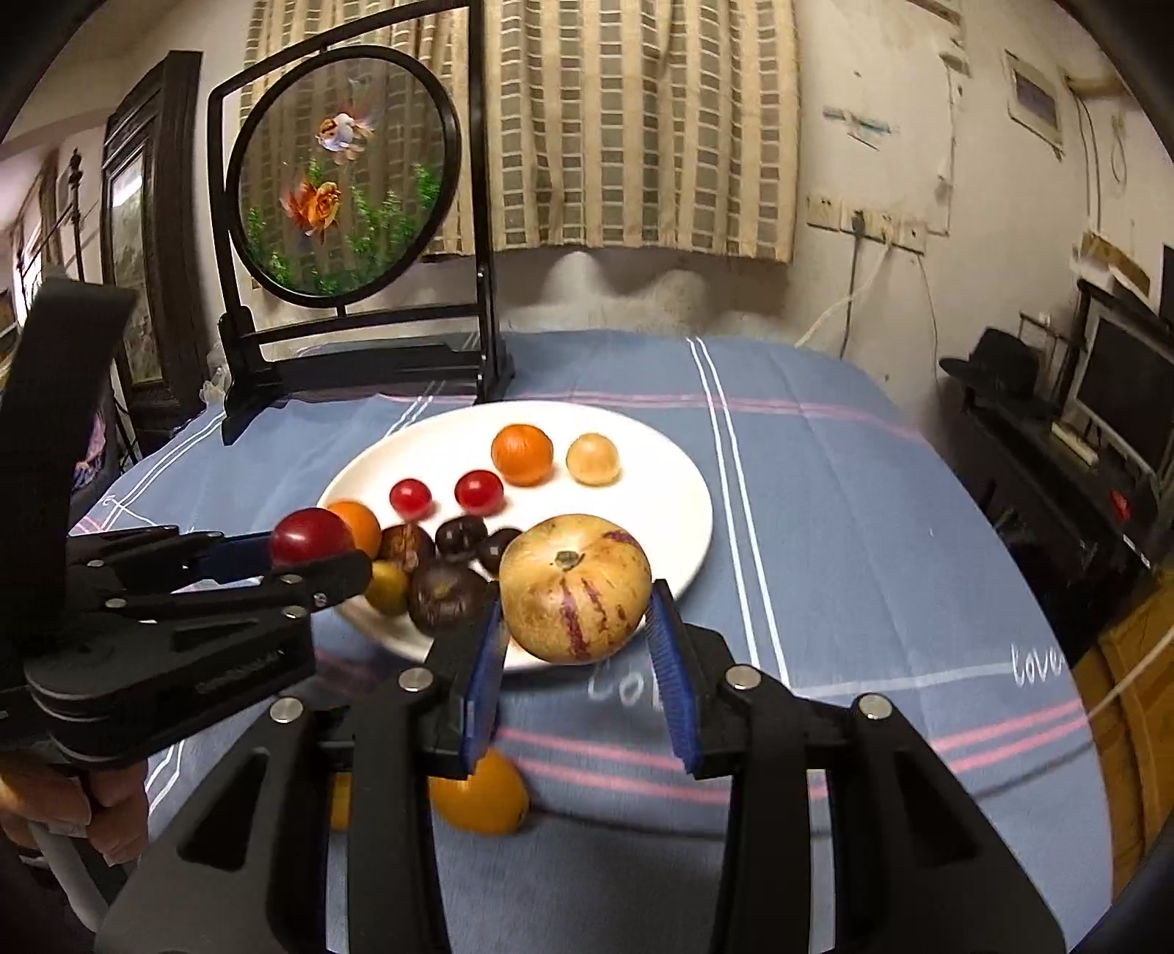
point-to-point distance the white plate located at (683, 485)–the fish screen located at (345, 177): 43.4cm
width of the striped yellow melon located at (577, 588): 3.7cm
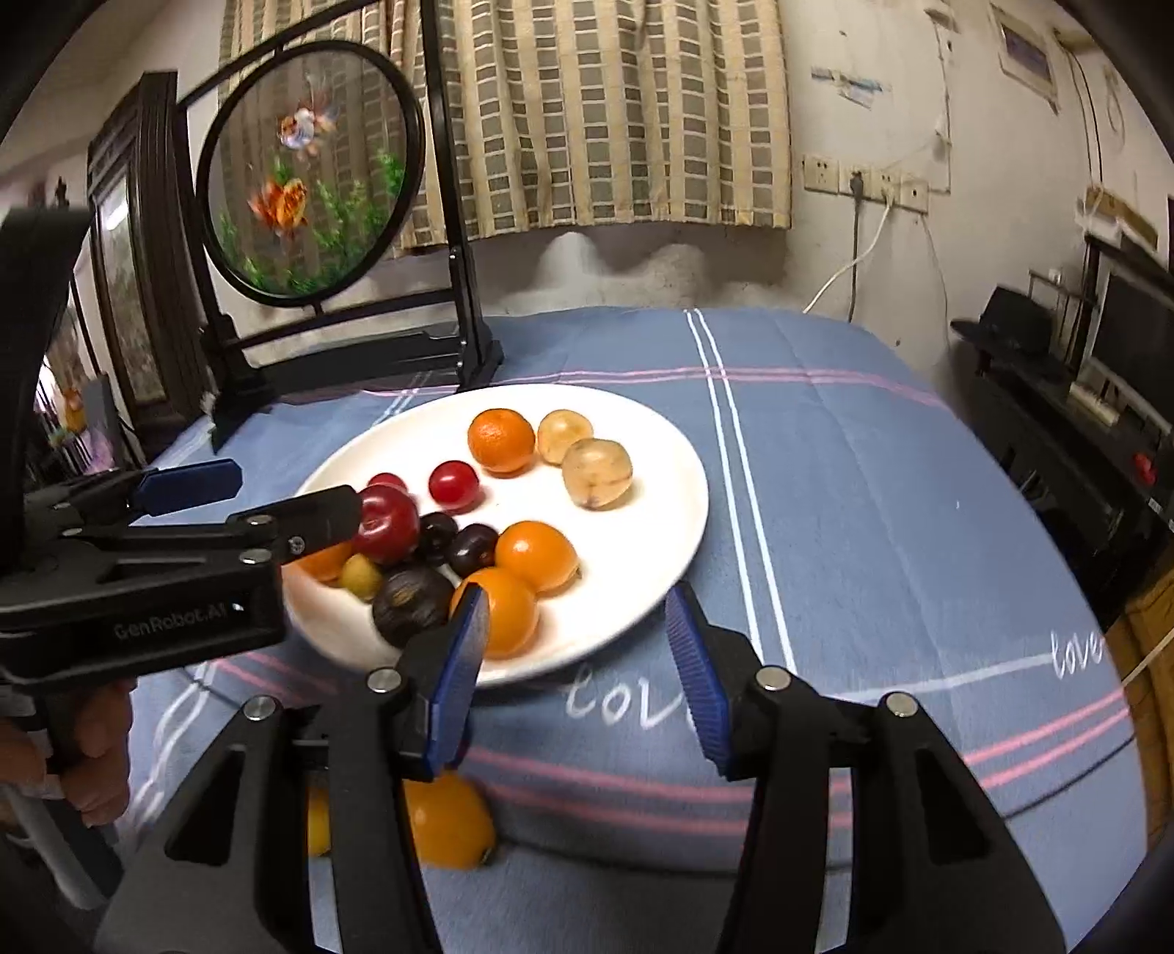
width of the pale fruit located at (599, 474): 4.0cm
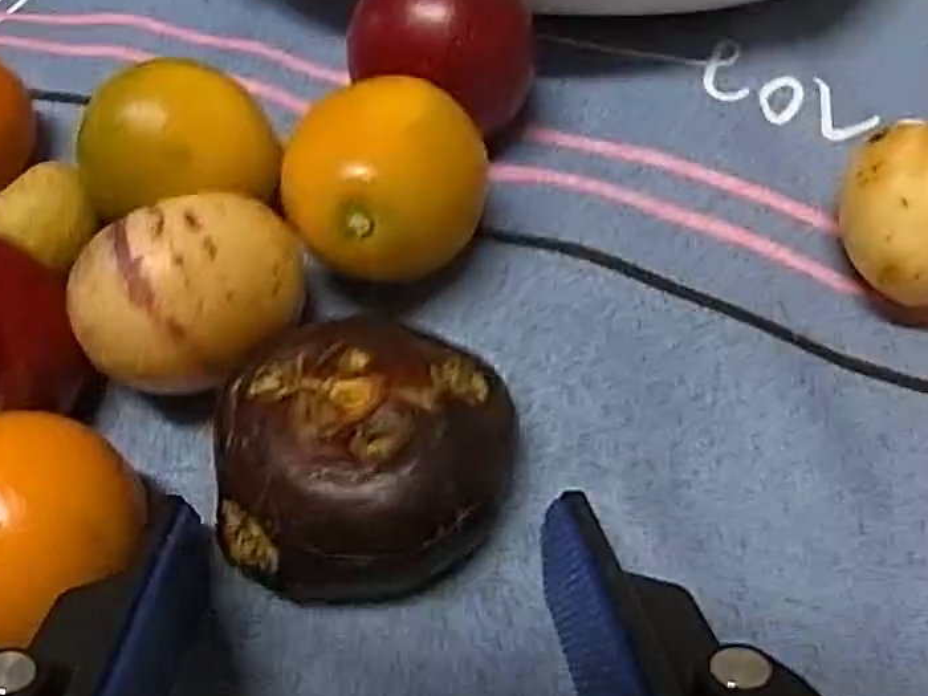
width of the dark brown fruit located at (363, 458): 4.4cm
